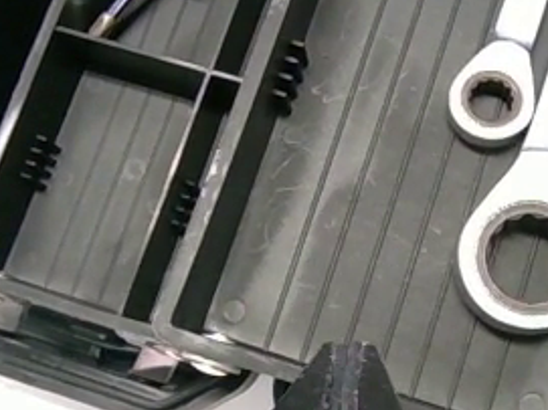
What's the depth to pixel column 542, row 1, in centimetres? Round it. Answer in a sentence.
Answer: Along the camera's viewing axis, pixel column 542, row 1 is 21 cm out.
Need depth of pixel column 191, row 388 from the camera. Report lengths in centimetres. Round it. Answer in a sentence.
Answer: Pixel column 191, row 388 has a depth from the camera of 29 cm.
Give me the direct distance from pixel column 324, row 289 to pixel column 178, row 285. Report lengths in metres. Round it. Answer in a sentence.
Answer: The estimated distance from pixel column 178, row 285 to pixel column 324, row 289 is 0.04 m.
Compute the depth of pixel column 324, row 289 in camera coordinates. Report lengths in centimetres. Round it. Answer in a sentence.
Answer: Looking through the camera, pixel column 324, row 289 is about 20 cm away.
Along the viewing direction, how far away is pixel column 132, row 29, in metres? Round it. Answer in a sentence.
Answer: The range from the camera to pixel column 132, row 29 is 0.30 m.
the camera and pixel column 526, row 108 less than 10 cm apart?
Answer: No
